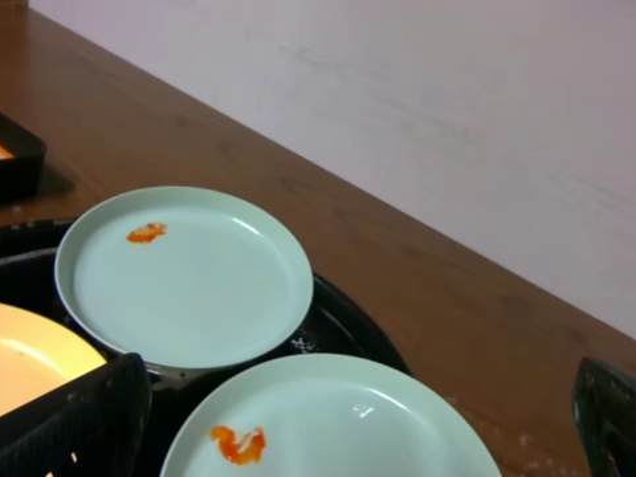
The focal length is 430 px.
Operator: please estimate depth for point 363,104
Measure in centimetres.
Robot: 61.7 cm
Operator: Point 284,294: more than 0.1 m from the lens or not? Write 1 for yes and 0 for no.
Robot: 1
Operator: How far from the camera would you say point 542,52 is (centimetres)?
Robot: 48.7 cm
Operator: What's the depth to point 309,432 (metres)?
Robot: 0.276 m
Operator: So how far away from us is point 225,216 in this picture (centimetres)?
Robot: 41.6 cm
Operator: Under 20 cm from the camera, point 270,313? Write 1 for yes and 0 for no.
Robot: 0
